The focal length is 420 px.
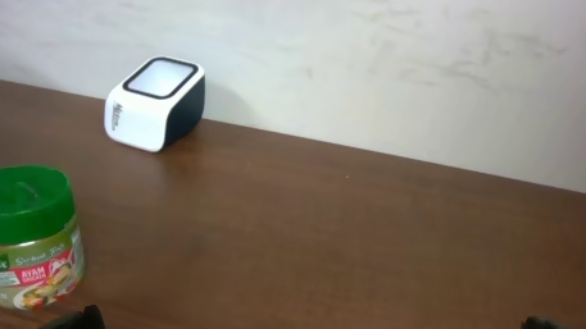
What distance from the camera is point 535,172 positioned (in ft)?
1.980

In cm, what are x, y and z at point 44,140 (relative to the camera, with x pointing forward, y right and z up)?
(52.4, -31.1, 3.0)

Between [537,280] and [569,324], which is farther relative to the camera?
[537,280]

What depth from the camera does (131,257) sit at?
0.356 m

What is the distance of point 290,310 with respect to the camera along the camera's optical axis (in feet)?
1.064

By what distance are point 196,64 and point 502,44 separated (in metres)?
0.406

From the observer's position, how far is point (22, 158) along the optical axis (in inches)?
18.87

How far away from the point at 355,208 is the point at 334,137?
18.1 centimetres

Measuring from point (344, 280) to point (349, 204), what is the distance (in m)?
0.135

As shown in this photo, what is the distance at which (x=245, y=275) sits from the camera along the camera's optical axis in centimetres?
35.4

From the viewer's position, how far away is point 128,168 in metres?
0.490

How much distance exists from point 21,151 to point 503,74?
612 millimetres

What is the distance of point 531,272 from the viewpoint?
16.29 inches

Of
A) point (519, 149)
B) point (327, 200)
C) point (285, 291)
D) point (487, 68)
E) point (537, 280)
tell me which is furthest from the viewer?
point (519, 149)

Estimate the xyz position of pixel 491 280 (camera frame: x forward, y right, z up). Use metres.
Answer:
(0.392, 0.192, -0.113)

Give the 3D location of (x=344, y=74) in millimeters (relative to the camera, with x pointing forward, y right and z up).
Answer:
(592, 72, 126)

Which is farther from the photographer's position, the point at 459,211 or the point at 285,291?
the point at 459,211

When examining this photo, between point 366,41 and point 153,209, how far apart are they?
352 millimetres

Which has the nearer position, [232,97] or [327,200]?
[327,200]

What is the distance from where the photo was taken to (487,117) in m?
0.581

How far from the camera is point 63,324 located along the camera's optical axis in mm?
84

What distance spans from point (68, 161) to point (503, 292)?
48.5 cm

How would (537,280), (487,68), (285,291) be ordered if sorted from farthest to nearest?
(487,68), (537,280), (285,291)
